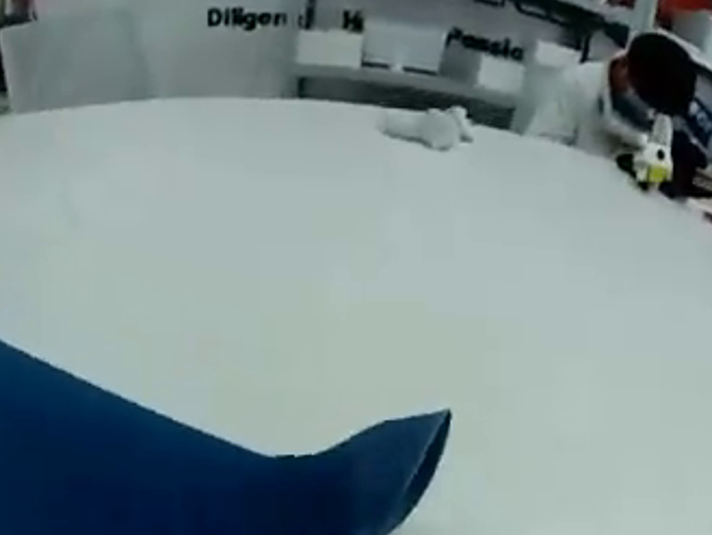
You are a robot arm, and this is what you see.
Q1. Estimate the true distance between point (x=94, y=479) and the blue cloth at (x=117, y=479).
A1. Around 1.2 centimeters, point to point.

Q2. Estimate the true distance between point (x=663, y=436) and point (x=351, y=397).
A2. Around 20.5 centimeters, point to point.

Q3. Estimate the true distance between point (x=130, y=375) and point (x=308, y=408).
A3. Around 10.3 centimeters, point to point.

